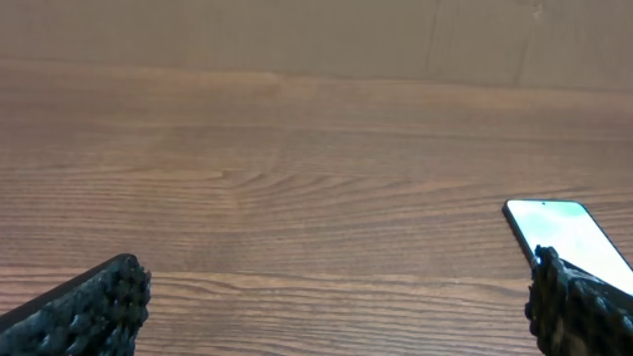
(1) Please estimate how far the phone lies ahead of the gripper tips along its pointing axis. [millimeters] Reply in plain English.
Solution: Around 212 millimetres forward.
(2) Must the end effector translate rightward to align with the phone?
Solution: Yes
